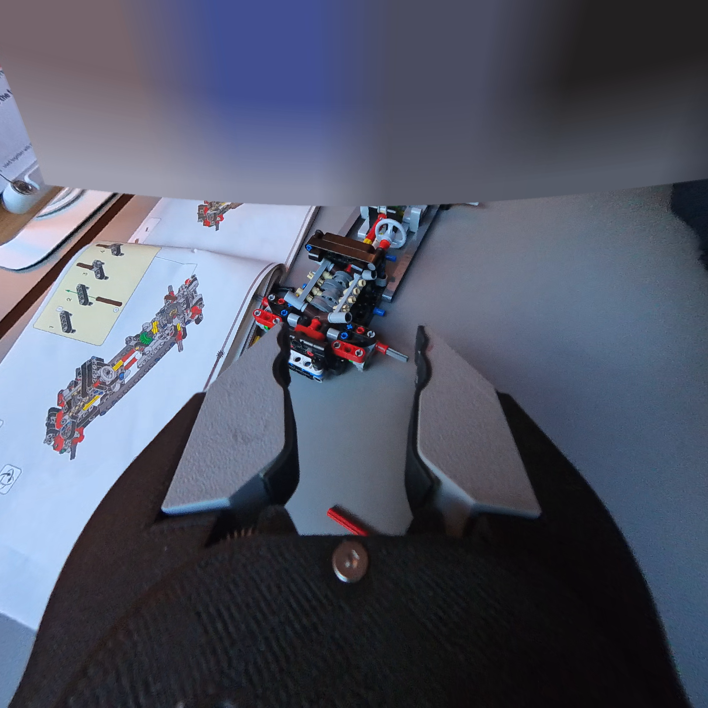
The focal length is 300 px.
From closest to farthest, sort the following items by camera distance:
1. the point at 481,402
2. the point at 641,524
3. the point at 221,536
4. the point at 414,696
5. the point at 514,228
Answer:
1. the point at 414,696
2. the point at 221,536
3. the point at 481,402
4. the point at 641,524
5. the point at 514,228

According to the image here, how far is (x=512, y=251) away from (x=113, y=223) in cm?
42.5

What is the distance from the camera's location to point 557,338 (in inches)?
8.10

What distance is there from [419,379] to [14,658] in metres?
0.262

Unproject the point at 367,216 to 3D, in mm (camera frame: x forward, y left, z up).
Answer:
(273, -12, 126)

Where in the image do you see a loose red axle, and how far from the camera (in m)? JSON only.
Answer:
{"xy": [347, 522], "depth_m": 0.166}

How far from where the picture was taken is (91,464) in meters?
0.197

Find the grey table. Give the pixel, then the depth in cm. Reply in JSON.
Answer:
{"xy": [537, 306], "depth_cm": 22.0}

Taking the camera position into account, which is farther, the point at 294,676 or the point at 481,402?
the point at 481,402

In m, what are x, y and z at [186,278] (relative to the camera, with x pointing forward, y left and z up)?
(0.258, 0.145, 0.065)

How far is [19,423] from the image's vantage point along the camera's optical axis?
21.9 cm

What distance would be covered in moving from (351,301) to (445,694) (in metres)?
0.182

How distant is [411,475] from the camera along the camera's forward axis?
76mm

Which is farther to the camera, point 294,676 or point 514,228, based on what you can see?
point 514,228

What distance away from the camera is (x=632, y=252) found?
0.756 ft

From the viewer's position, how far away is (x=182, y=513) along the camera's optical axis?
0.061 meters

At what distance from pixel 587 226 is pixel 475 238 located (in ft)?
0.295

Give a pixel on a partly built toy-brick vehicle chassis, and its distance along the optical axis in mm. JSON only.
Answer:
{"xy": [332, 298], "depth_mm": 206}

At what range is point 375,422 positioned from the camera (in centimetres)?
19.5

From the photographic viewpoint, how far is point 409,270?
25.2 cm

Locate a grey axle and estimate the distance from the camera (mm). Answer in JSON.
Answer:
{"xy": [396, 354], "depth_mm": 199}

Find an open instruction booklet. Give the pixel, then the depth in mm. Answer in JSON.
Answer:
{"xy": [152, 344], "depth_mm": 232}
